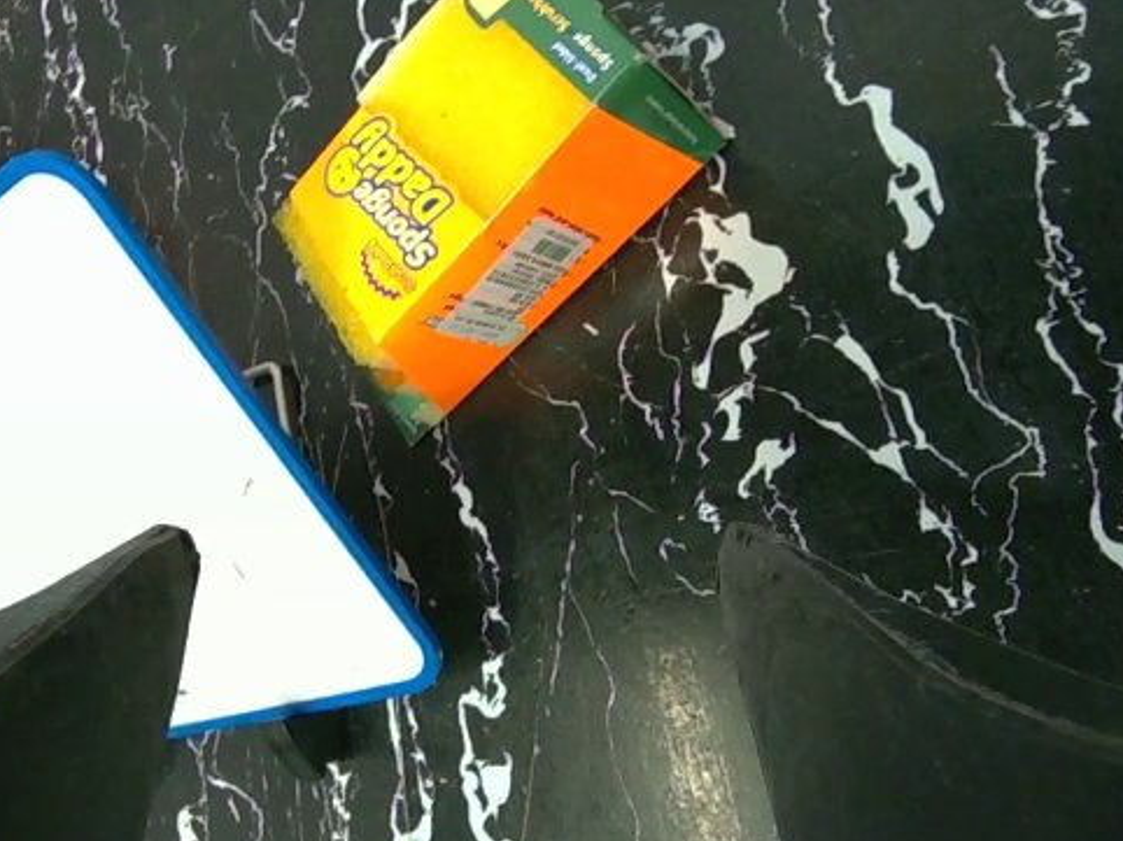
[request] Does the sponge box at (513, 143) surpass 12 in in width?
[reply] No
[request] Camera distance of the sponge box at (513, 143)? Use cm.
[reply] 26 cm or so.
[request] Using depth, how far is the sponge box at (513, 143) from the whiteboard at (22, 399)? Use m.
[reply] About 0.18 m apart.
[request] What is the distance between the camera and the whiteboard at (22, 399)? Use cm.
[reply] Somewhere near 30 cm.
